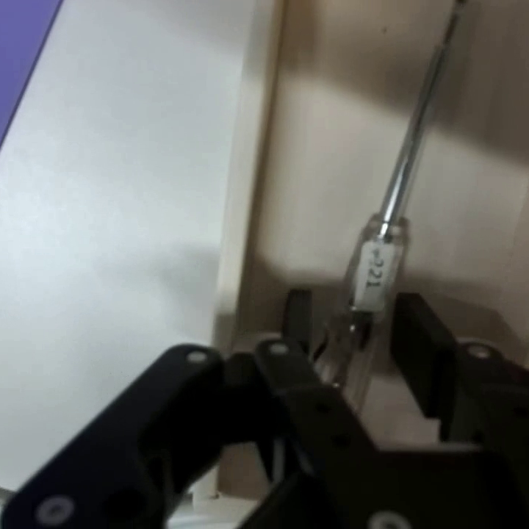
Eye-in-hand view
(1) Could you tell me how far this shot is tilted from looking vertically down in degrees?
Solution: 15 deg
